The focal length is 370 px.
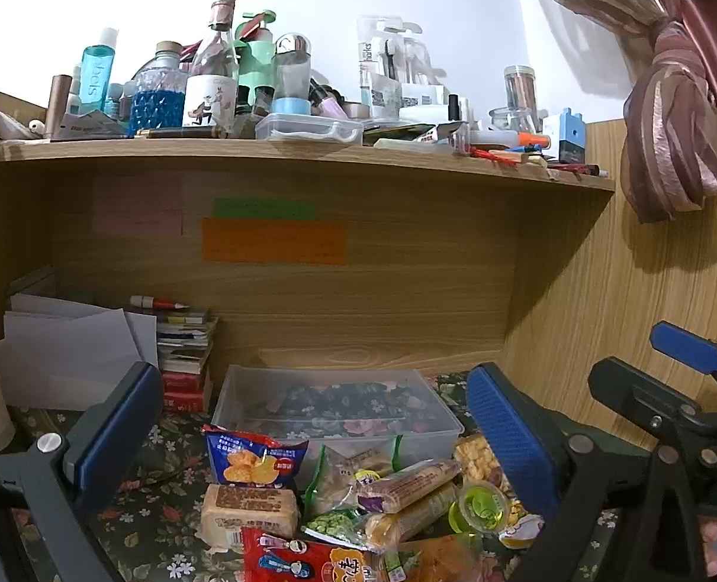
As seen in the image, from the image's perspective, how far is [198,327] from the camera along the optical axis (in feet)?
1.40

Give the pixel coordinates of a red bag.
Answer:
(309, 578)

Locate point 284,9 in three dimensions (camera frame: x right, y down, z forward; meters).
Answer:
(-0.100, -0.425, 0.423)

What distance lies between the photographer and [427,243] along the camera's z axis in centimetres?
55.9

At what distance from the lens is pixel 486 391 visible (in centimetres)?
9.9

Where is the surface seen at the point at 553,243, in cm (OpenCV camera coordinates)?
(30.7, -6.8, 50.9)

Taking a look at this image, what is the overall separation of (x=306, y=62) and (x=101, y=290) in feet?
1.41

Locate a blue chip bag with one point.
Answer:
[253,462]

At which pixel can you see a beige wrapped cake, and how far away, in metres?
(250, 510), 0.237 metres

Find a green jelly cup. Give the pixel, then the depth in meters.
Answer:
[484,507], 0.272 meters

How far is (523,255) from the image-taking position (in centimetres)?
58.7

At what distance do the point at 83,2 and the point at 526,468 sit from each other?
738mm

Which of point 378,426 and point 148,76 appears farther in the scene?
point 378,426

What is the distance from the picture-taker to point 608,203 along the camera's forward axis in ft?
1.29

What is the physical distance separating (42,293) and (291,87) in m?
0.44

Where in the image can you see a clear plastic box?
(345, 433)

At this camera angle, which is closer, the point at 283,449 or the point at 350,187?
the point at 283,449

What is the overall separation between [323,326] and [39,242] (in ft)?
1.48

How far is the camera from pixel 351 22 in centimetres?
45.5

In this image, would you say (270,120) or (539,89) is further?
(539,89)

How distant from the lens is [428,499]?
0.28 m

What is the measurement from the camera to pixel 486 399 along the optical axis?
9.9 centimetres
